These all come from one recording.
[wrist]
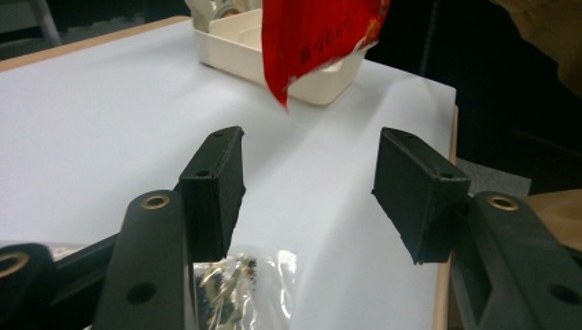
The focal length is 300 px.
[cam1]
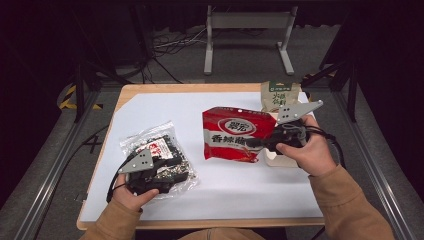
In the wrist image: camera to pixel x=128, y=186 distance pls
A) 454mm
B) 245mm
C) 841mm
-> B
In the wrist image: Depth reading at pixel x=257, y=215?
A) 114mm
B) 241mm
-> B
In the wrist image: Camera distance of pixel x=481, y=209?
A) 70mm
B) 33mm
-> A
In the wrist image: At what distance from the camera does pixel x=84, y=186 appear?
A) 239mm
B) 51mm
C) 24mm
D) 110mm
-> A
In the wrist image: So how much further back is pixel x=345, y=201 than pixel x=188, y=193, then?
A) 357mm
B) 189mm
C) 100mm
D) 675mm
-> B
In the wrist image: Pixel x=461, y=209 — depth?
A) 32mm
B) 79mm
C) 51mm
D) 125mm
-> B
